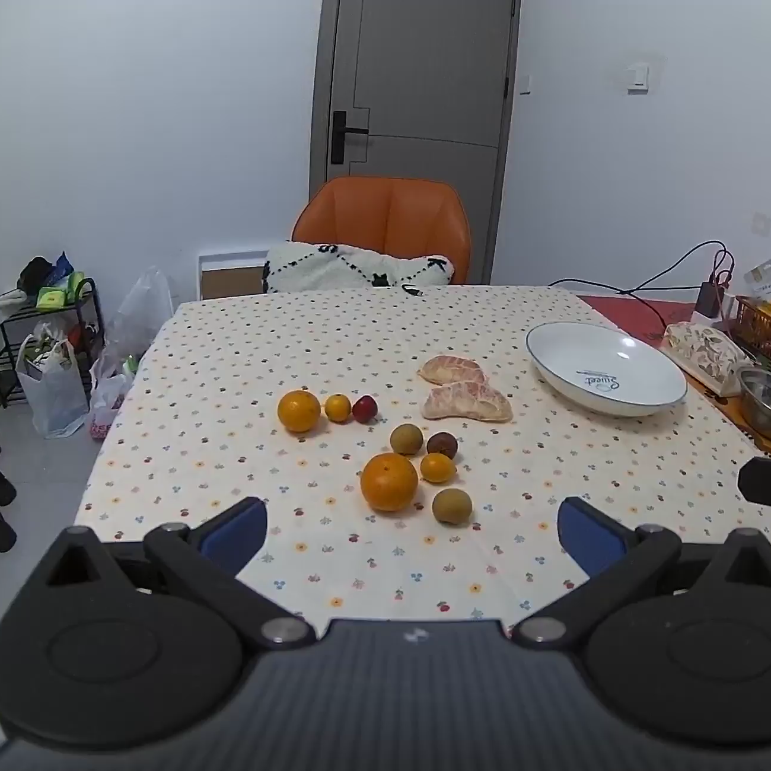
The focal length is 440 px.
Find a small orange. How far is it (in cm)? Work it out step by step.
Position in the image: (388, 477)
Opposite edges: (368, 502), (409, 461)
Size in the image = sqrt((409 - 368)^2 + (502 - 461)^2) = 58 px
Actual size: about 4.2 cm
Distance = focal length * actual size / size in the image = 440 * 4.2 / 58 = 31.9 cm
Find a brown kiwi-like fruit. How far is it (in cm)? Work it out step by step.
Position in the image: (450, 504)
Opposite edges: (432, 506), (472, 506)
Size in the image = 472 - 432 = 40 px
Actual size: about 2.9 cm
Distance = focal length * actual size / size in the image = 440 * 2.9 / 40 = 31.9 cm
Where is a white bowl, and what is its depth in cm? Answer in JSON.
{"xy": [605, 370], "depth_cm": 53.5}
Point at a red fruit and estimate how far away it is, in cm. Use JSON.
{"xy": [365, 408], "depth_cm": 40.5}
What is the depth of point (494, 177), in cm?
187.8
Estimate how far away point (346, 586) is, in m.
0.261
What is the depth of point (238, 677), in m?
0.047
